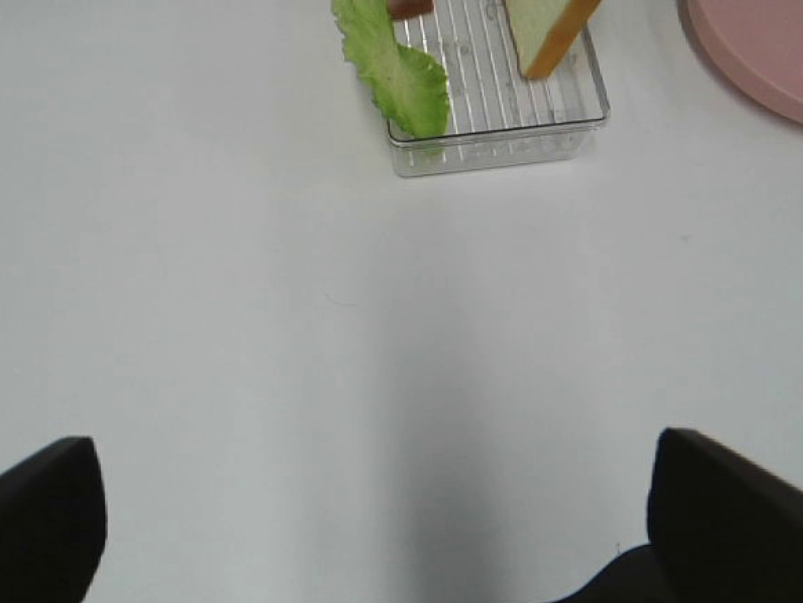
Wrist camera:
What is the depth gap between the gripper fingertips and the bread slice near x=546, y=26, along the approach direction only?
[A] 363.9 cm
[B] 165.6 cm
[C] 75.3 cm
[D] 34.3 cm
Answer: D
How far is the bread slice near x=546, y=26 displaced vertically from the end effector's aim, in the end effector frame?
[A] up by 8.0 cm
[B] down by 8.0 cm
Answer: A
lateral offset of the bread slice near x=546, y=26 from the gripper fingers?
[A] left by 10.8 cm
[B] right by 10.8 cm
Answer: B
